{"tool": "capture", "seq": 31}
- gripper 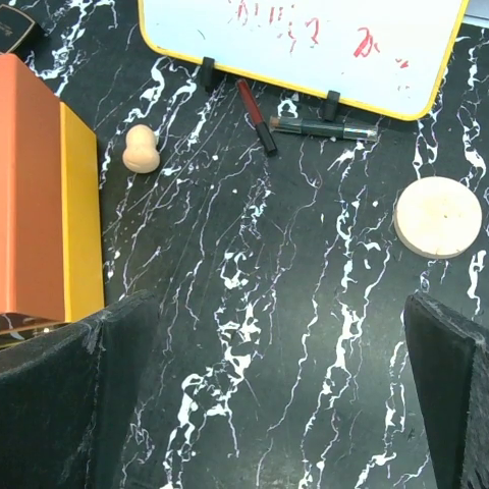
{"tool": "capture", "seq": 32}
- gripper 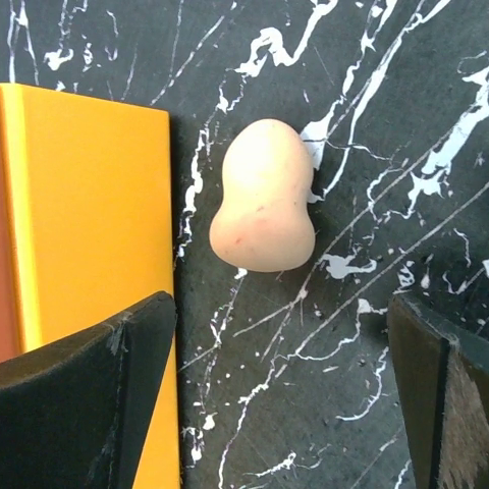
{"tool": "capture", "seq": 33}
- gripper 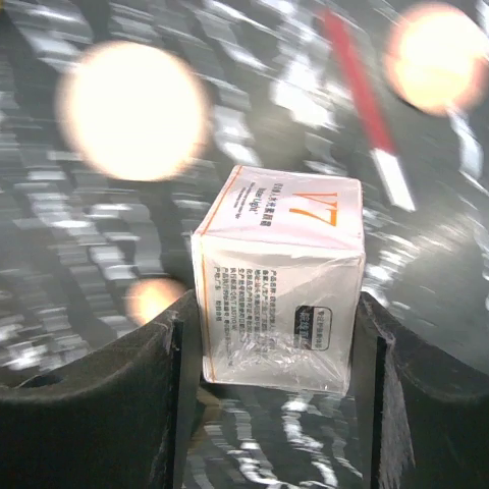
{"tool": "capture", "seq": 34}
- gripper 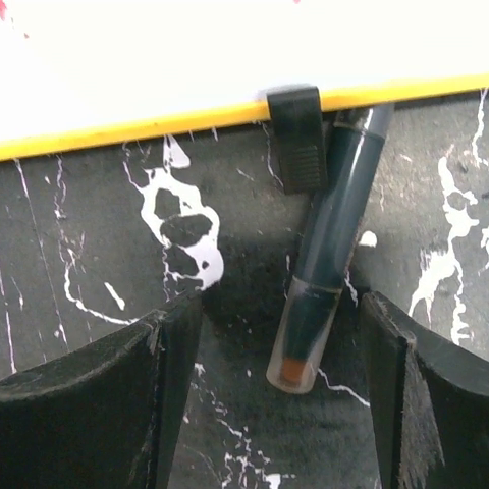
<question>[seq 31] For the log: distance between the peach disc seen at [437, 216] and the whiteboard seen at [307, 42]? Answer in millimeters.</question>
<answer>Roughly 228mm in a straight line.</answer>
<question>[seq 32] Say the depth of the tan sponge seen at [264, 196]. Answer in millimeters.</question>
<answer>It's 150mm away.</answer>
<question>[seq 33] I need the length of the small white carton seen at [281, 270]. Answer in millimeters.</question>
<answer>Probably 73mm.</answer>
